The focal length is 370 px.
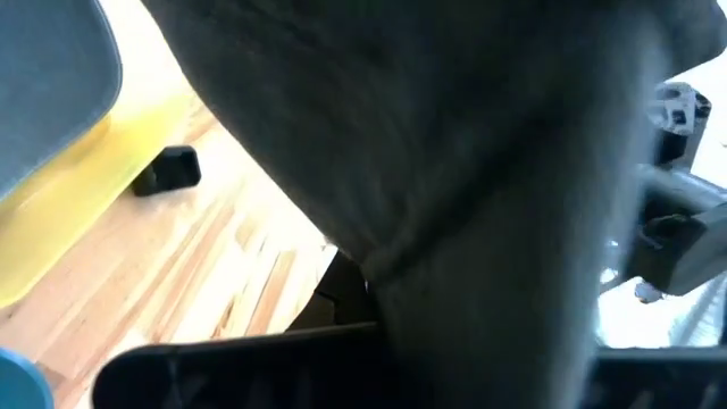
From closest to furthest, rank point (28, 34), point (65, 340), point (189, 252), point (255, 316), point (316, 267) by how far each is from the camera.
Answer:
1. point (28, 34)
2. point (65, 340)
3. point (189, 252)
4. point (255, 316)
5. point (316, 267)

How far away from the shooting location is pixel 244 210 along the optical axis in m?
0.462

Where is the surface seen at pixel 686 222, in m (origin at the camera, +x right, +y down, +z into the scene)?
(0.181, 0.008, 0.205)

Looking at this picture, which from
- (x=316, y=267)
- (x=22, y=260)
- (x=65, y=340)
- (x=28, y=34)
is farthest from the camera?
(x=316, y=267)

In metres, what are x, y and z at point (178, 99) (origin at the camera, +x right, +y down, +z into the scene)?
(-0.151, -0.087, 0.295)

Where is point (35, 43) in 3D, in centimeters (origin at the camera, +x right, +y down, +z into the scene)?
(-20.2, -10.0, 22.3)

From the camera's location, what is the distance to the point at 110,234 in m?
0.290

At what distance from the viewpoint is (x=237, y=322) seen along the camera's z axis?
16.93 inches

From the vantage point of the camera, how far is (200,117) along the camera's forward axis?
0.399 meters

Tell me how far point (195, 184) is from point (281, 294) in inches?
8.99

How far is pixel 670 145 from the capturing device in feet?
0.837

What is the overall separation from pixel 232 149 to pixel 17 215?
236 millimetres

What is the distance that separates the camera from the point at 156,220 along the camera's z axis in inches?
13.12

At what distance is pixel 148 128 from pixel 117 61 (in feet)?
0.168

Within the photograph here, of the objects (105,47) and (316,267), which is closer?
(105,47)

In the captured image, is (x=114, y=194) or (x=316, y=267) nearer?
(x=114, y=194)

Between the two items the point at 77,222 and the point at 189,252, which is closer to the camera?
the point at 77,222

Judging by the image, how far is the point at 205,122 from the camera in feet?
1.327

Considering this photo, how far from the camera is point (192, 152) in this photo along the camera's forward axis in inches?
13.46

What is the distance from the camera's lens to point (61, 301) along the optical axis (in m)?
0.253

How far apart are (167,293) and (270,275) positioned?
0.577ft

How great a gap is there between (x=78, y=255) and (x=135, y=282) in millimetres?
53

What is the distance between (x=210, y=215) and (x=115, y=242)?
11.5 centimetres
